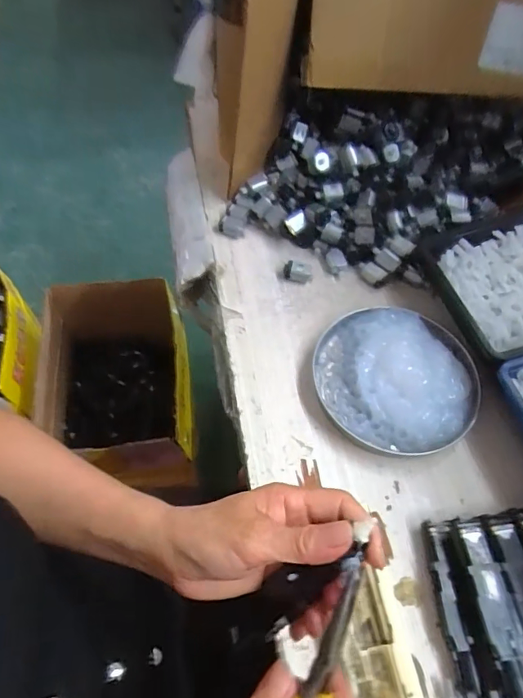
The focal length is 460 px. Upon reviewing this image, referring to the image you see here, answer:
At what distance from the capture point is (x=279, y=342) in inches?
17.58

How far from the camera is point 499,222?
462 mm

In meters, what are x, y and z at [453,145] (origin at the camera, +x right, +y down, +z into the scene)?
(0.227, -0.241, 0.547)

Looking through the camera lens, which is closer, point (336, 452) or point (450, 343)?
point (336, 452)

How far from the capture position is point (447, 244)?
458 millimetres

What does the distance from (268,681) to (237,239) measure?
411mm

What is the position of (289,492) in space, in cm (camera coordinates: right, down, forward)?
(1.6, 8.1, 26.2)

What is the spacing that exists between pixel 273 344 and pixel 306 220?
0.14 meters

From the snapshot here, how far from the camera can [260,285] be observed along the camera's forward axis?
482 millimetres

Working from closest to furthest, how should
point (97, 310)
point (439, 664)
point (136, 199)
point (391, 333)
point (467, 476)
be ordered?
point (439, 664)
point (467, 476)
point (391, 333)
point (97, 310)
point (136, 199)

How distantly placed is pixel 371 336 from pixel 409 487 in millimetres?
137

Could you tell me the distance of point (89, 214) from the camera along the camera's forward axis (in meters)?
1.61

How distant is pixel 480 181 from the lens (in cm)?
53.0

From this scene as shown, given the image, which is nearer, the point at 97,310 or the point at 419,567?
the point at 419,567

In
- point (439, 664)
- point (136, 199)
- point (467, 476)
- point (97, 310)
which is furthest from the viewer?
point (136, 199)

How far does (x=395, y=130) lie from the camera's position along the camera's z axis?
47.8cm

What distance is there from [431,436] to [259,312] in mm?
198

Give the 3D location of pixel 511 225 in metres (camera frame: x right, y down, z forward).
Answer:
(0.248, -0.123, 0.459)

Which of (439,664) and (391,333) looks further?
(391,333)

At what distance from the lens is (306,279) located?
0.48m

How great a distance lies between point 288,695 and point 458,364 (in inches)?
11.70

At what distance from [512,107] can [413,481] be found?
1.387ft

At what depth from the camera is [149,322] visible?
2.949 ft
